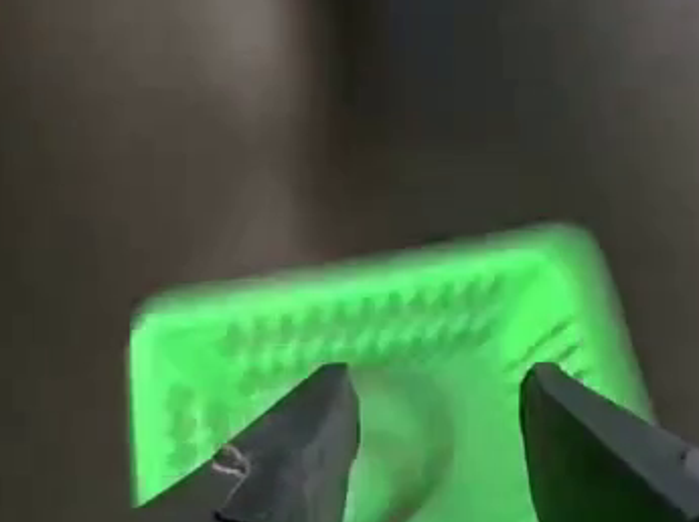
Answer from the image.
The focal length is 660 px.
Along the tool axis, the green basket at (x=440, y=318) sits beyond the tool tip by 0.085 meters.
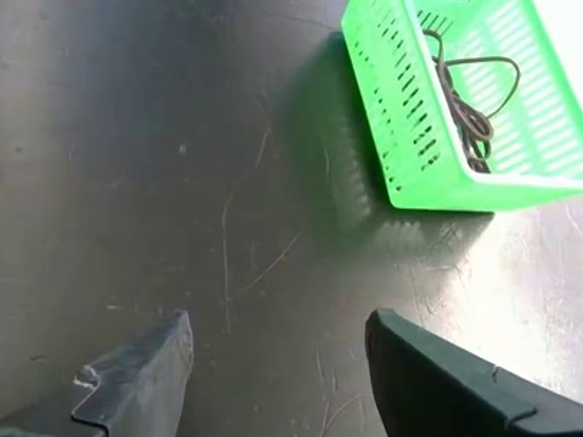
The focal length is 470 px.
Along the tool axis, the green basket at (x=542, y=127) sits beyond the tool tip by 0.176 meters.
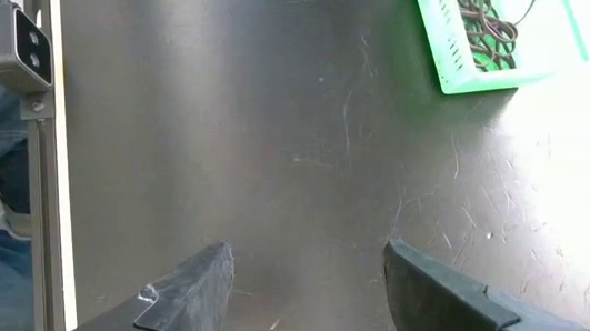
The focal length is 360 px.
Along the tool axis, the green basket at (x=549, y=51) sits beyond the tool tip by 0.246 meters.
